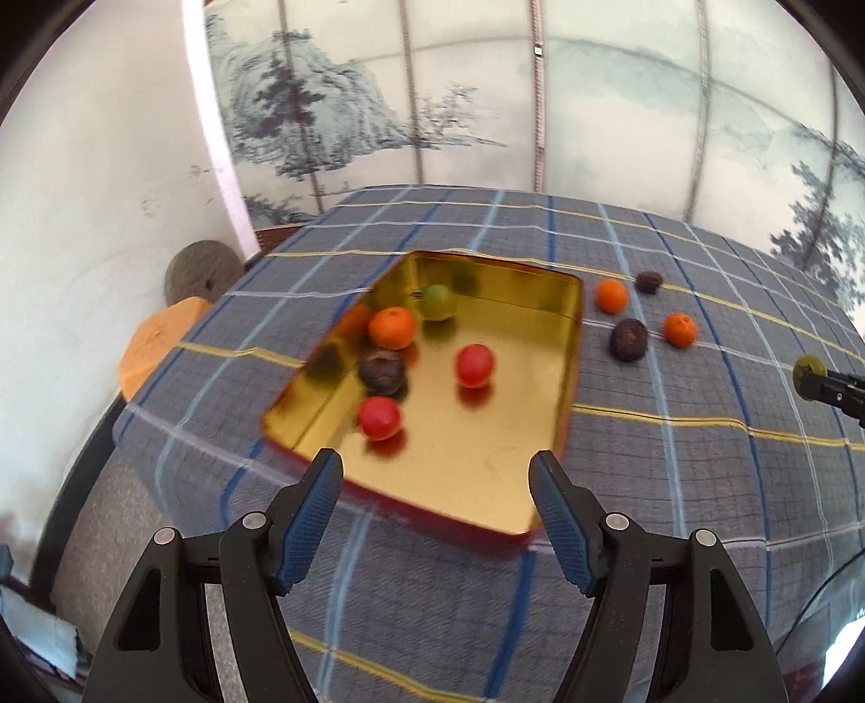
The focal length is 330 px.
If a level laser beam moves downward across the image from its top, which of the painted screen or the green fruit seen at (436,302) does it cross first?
the painted screen

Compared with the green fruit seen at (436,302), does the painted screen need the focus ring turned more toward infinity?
yes

